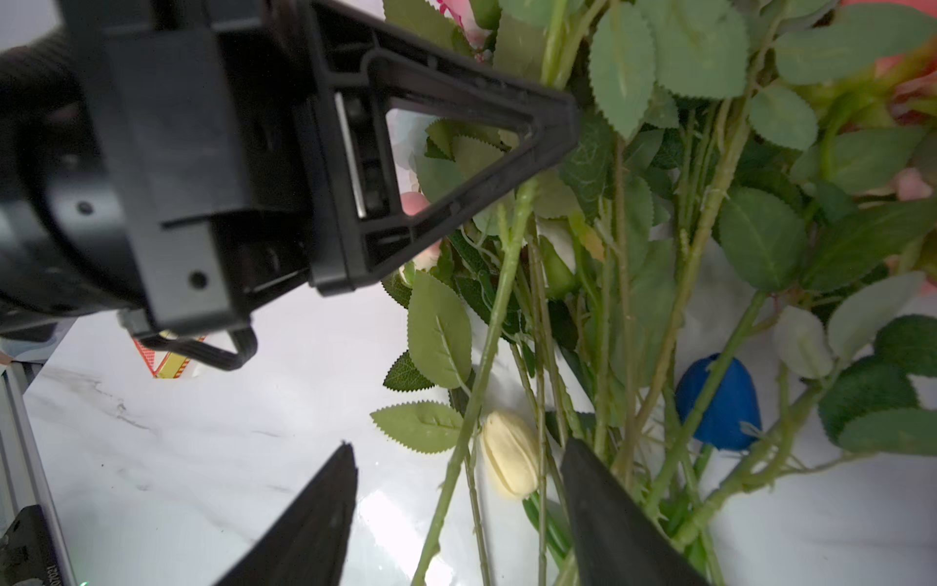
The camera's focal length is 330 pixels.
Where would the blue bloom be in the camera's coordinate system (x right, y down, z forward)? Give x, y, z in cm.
(12.3, 5.5, 15.4)

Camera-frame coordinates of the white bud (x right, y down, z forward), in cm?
(2.8, 9.3, 17.6)

